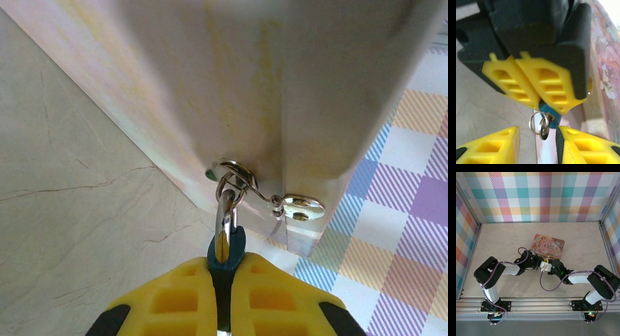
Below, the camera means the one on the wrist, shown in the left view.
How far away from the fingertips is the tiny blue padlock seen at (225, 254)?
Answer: 14mm
